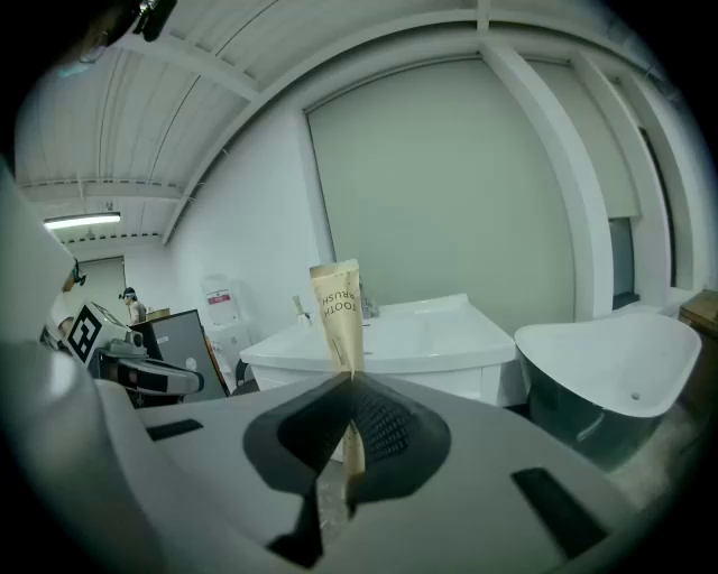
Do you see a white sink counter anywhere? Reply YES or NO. YES
